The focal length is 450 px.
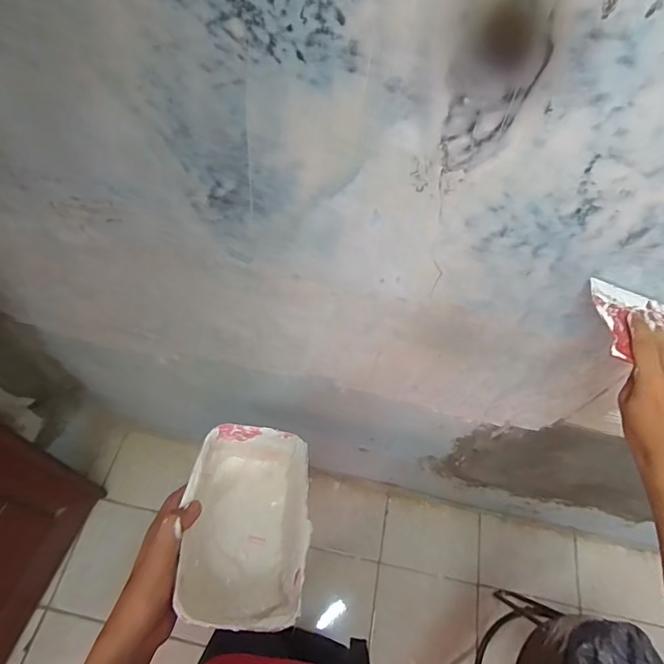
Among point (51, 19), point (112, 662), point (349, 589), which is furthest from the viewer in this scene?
point (349, 589)

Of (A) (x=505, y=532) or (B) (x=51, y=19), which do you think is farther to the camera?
(A) (x=505, y=532)

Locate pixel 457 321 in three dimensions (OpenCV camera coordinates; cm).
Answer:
(18.6, -1.5, 66.9)

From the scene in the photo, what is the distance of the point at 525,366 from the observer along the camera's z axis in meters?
0.724

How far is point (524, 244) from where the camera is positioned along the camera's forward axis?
1.682 feet

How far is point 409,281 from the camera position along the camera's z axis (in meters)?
0.610

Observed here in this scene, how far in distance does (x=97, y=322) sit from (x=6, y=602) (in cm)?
78.3

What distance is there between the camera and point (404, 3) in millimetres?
343

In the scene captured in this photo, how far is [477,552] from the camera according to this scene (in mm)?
1381

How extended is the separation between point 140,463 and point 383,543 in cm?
82.2

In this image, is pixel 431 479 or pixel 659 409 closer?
pixel 659 409

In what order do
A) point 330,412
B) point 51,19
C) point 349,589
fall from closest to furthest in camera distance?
point 51,19 < point 330,412 < point 349,589

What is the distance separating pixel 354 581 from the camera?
1.344 metres

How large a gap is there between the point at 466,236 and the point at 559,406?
1.521 feet

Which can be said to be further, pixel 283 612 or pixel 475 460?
pixel 475 460

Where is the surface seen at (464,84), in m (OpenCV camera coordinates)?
(0.113, -0.211, 0.384)

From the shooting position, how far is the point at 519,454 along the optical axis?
1.028 metres

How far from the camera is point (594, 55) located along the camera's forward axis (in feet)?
1.134

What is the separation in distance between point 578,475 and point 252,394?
2.575 feet

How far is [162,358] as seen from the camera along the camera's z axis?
3.236 ft

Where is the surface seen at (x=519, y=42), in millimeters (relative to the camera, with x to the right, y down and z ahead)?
(145, -224, 349)

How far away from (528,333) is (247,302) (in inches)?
17.67

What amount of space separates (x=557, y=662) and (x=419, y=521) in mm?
564
